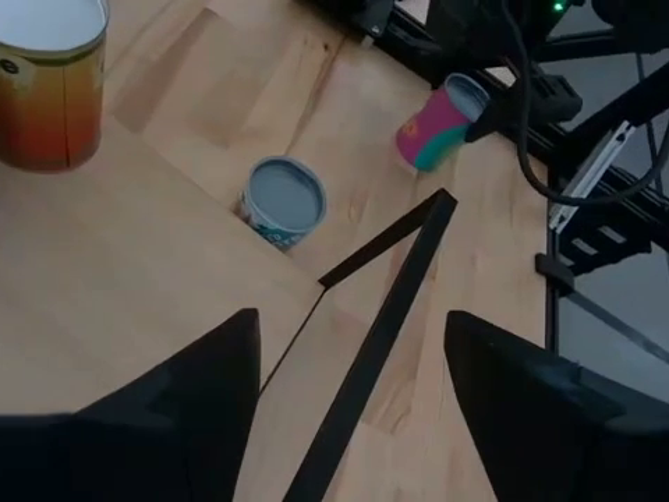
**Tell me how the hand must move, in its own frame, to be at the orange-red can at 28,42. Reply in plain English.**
In the tool frame, the offset from the fingertips to the orange-red can at 28,42 is 137 mm to the left, 76 mm up and 118 mm forward.

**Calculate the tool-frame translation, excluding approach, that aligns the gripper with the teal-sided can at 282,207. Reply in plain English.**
You'd move 38 mm to the left and 25 mm down.

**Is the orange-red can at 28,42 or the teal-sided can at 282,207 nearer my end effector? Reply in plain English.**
That's the orange-red can.

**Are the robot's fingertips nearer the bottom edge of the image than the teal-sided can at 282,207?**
Yes.

